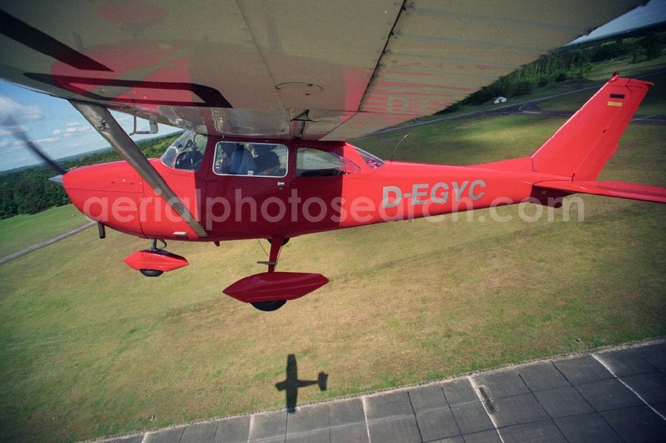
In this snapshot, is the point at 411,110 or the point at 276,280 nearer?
the point at 411,110

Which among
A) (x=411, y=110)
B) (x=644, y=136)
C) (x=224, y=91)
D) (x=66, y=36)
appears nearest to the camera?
(x=66, y=36)

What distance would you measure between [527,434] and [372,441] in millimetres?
1858

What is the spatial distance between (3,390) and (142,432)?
325cm

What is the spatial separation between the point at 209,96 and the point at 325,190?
81.8 inches

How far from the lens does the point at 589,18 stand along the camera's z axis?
1026 mm

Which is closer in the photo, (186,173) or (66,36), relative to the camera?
(66,36)

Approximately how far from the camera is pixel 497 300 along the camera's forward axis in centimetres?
510

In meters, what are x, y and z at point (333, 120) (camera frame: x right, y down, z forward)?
(0.01, -1.05, 2.96)

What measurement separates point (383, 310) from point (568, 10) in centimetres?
488

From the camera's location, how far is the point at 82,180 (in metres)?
3.66

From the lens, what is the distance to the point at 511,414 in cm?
362

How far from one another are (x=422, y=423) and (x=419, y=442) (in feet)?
0.71

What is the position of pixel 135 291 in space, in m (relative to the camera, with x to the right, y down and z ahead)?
(-5.07, 1.80, 7.28)

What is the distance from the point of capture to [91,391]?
4.67 metres

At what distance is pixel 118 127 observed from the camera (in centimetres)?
261

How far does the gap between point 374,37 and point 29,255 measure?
15746 mm

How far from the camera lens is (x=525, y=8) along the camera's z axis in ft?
3.35

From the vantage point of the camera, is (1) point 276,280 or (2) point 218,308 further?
(2) point 218,308

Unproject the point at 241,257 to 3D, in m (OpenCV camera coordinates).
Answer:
(-2.59, 1.03, 8.02)

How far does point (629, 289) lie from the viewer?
15.9 feet

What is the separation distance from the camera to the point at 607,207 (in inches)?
288

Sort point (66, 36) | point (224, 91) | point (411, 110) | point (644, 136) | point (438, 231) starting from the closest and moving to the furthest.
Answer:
point (66, 36) → point (224, 91) → point (411, 110) → point (438, 231) → point (644, 136)
